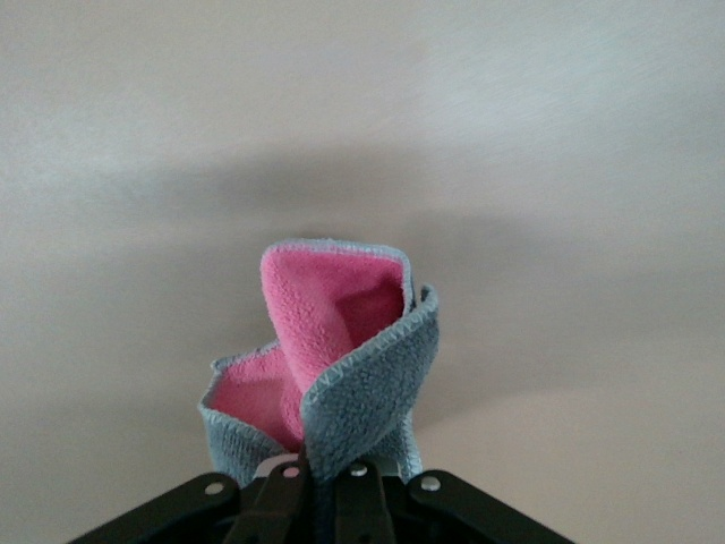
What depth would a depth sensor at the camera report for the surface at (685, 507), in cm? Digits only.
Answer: 28.0
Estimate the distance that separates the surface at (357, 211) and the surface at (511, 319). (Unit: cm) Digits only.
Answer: 10.9
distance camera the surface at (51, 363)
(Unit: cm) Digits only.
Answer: 29.9
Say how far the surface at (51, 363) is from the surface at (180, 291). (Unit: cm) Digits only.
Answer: 11.5
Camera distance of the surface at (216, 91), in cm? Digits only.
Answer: 23.7
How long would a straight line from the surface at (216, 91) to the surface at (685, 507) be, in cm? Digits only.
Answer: 38.3
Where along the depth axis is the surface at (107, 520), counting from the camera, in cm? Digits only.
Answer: 33.3
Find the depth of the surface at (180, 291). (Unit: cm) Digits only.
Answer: 27.4
